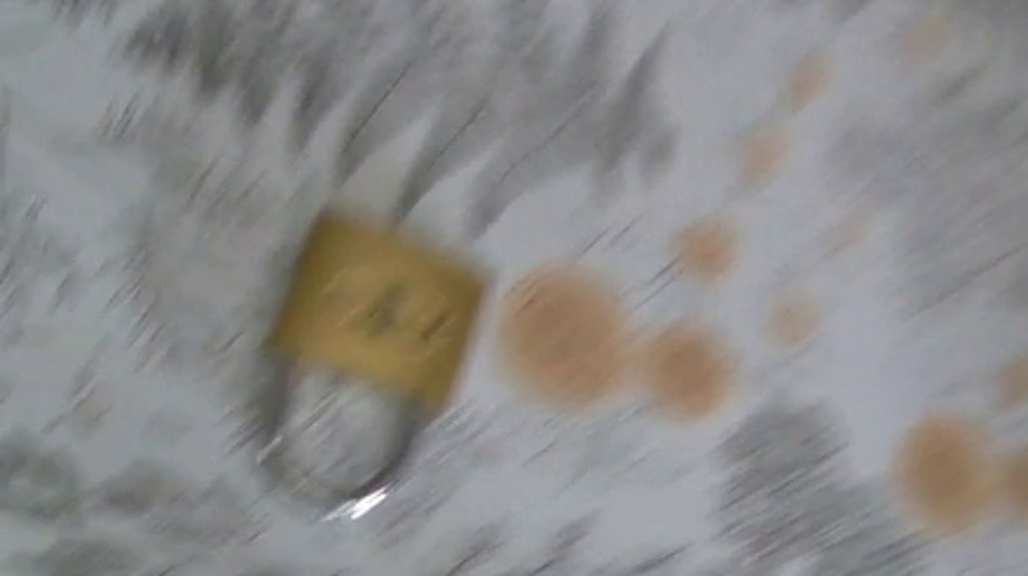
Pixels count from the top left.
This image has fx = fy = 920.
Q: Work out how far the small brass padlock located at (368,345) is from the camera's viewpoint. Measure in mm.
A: 223
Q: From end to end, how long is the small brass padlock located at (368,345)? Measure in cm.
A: 7.0
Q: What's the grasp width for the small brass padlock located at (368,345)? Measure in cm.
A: 4.6
